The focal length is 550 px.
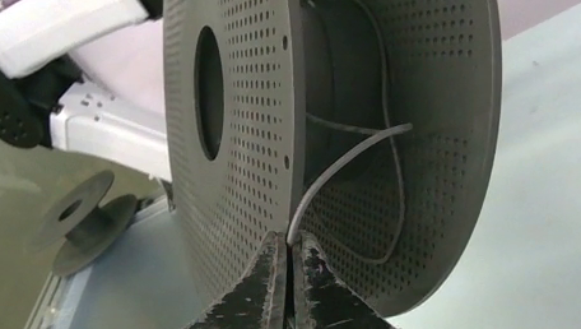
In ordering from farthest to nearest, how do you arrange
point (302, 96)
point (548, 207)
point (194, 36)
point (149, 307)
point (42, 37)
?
point (149, 307)
point (548, 207)
point (42, 37)
point (194, 36)
point (302, 96)

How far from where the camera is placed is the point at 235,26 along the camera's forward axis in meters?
0.174

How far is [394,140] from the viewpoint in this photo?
201mm

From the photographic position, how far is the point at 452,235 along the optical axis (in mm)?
176

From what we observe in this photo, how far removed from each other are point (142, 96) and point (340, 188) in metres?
0.704

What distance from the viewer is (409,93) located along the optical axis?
7.68 inches

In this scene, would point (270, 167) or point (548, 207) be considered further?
point (548, 207)

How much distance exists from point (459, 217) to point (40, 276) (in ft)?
3.579

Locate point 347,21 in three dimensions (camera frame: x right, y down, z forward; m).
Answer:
(0.022, -0.055, 0.211)

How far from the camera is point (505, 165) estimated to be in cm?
58.3

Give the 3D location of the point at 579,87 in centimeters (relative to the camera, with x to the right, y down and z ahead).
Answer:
(32.2, -8.6, 60.8)

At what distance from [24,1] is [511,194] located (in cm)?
48.4

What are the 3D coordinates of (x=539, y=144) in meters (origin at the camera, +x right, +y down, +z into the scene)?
(0.263, -0.021, 0.576)

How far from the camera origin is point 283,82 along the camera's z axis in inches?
5.62

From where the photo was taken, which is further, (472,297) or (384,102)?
(472,297)

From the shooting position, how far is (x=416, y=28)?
7.53 inches

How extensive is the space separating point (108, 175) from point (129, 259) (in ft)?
0.607

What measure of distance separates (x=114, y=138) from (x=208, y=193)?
354mm

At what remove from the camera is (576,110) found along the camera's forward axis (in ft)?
1.914

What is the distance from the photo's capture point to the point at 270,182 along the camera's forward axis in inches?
6.19

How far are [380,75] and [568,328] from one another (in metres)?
0.320

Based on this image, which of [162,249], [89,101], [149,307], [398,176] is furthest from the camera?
[162,249]
